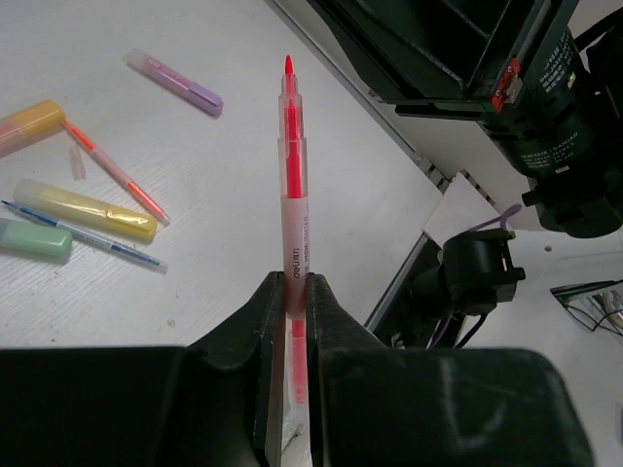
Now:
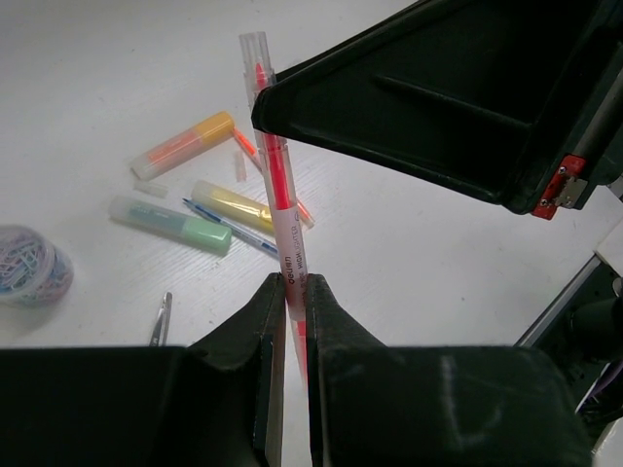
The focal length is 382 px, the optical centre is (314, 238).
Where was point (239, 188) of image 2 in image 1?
[78, 187]
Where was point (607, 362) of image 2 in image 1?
[439, 319]
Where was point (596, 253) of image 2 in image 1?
[424, 232]
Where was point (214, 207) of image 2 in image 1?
[47, 209]
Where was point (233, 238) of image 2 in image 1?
[74, 243]
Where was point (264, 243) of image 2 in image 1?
[114, 246]
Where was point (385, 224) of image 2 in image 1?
[245, 217]
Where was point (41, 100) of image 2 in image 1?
out of view
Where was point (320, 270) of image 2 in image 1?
[181, 269]
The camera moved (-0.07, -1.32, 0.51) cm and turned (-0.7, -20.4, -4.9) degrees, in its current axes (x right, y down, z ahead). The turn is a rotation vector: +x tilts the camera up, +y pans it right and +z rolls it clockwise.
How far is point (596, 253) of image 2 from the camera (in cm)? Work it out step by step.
Match in image 1: (424, 232)
Lens distortion: small
Without the rotation = (424, 232) rotated by (0.7, 20.4, 4.9) degrees = (597, 244)
Parallax in y = 244 − 253 = -9 px, too small to triangulate
Depth by eye ≈ 48.7 cm
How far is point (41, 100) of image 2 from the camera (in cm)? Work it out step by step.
Match in image 1: out of view, so can't triangulate
Depth by eye ≈ 39.6 cm
